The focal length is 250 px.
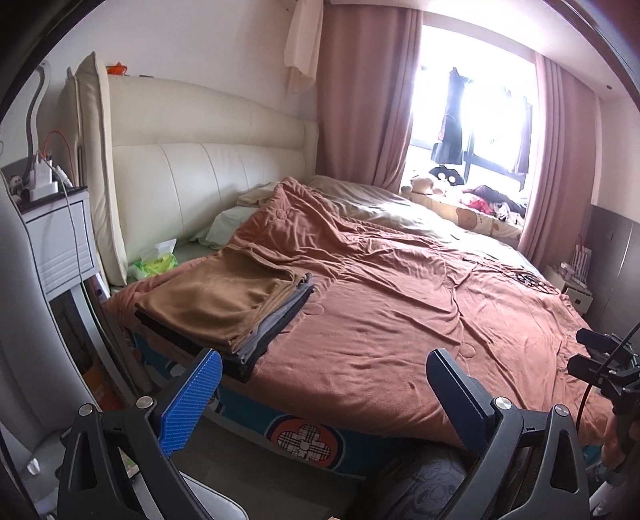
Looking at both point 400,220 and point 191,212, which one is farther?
point 400,220

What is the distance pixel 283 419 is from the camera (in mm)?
426

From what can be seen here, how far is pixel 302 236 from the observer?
88.7 centimetres

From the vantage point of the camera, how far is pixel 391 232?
1210 millimetres

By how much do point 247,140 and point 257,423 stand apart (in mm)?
1225

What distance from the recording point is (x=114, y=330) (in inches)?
18.92

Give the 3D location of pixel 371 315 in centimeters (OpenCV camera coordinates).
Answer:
(12.6, 9.4, 59.6)

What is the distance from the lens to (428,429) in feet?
1.028

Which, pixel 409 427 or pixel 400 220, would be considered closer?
pixel 409 427

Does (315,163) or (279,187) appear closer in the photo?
(279,187)

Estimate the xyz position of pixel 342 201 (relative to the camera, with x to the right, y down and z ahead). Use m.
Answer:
(0.120, -0.420, 1.328)

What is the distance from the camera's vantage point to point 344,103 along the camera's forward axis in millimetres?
1530

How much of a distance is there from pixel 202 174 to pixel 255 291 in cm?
60.4

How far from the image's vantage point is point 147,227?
24.04 inches

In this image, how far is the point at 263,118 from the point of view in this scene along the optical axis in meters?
1.129

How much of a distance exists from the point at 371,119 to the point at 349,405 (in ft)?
6.064

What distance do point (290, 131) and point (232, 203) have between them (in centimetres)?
81.6
